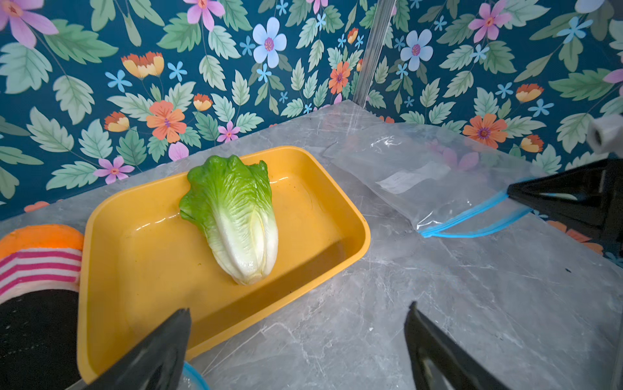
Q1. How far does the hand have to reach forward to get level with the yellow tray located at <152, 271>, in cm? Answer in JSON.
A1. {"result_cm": 17.9}

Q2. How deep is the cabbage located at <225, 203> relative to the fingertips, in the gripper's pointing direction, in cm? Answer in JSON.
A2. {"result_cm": 20.4}

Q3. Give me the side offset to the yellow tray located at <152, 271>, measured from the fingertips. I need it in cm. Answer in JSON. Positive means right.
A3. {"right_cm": -22.1}

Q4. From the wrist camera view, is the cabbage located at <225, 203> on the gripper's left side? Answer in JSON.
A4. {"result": true}

